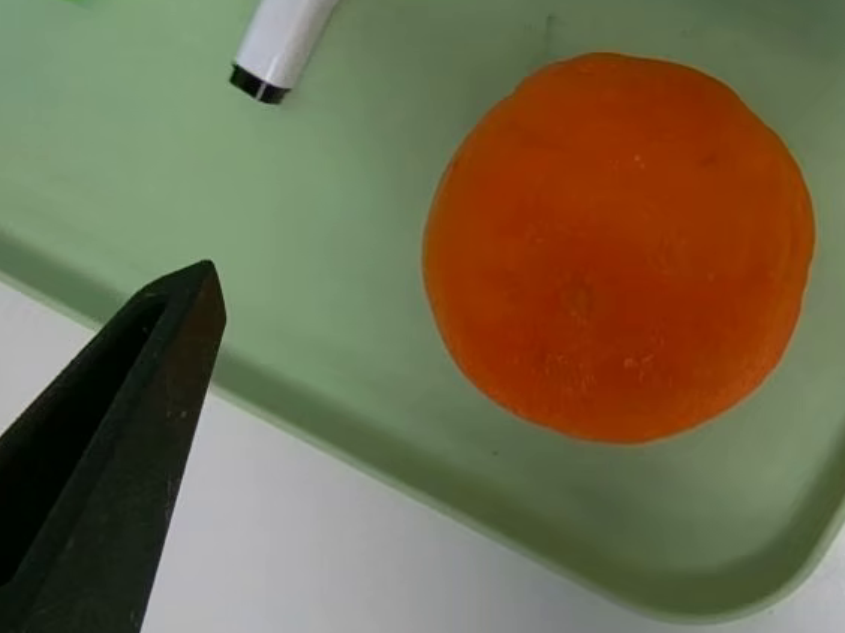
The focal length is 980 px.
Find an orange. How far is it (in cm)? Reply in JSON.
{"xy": [616, 247], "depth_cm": 16.3}
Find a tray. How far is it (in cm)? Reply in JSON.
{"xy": [77, 157], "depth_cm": 25.7}
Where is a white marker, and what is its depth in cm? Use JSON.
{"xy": [283, 18], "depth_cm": 21.9}
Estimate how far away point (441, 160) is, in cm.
24.2
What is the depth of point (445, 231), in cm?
17.3
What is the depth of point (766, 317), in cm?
17.0
